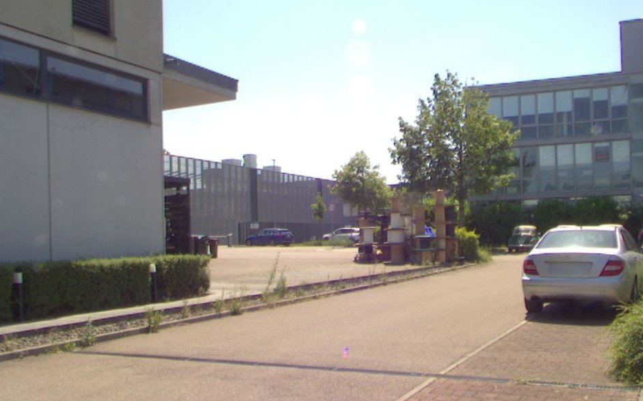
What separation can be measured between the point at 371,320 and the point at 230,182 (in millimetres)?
67699

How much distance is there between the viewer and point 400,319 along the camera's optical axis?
11.1 metres

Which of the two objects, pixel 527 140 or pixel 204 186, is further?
pixel 204 186

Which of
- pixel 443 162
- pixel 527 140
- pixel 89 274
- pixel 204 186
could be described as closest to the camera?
pixel 89 274

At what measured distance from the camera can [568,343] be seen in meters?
8.39

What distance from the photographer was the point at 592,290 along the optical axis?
10070 mm

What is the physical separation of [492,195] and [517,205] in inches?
172

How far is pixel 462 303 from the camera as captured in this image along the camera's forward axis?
1330 centimetres

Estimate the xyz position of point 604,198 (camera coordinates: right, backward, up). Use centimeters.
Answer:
(1787, -4177, 14)

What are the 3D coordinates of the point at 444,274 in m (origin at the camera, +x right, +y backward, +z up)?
(4.29, -23.13, -2.47)

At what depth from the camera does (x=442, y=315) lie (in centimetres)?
1143

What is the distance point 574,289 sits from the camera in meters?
10.2

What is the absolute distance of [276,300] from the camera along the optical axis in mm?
13972

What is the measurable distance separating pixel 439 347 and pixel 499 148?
31.9 meters

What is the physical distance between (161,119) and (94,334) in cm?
671

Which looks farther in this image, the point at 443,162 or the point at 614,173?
the point at 614,173

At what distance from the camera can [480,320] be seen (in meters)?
10.7

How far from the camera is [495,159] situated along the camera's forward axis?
38593mm

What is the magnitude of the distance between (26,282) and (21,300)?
1.07 ft

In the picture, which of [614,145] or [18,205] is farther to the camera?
[614,145]

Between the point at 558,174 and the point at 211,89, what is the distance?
35.1 metres

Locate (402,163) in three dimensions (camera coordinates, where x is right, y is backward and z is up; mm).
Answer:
(5181, -42693, 2230)

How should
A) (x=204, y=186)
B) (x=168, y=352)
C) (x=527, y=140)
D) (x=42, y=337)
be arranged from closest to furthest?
1. (x=168, y=352)
2. (x=42, y=337)
3. (x=527, y=140)
4. (x=204, y=186)
